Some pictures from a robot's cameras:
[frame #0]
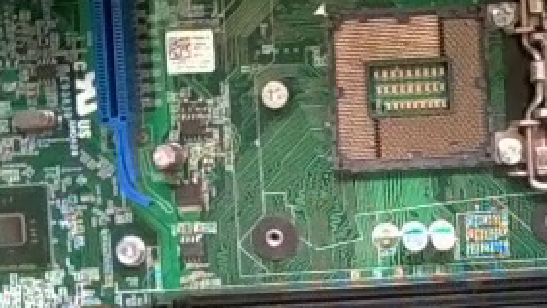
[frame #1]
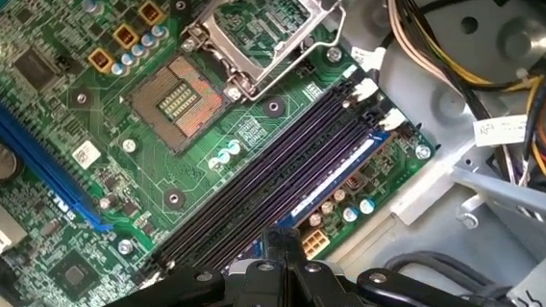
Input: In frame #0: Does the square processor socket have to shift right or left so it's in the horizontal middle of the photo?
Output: Left.
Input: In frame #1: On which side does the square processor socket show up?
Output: Left.
